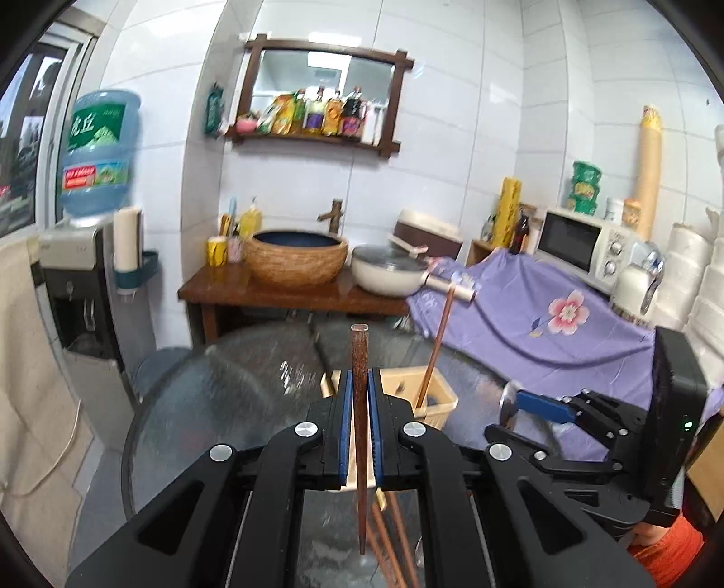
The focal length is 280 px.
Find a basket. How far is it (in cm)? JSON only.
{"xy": [283, 258], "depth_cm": 83.8}
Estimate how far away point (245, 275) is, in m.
0.979
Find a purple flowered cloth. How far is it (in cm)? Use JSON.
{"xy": [534, 323], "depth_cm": 85.7}
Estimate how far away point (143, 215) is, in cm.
69.6
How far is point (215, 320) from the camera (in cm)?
86.0
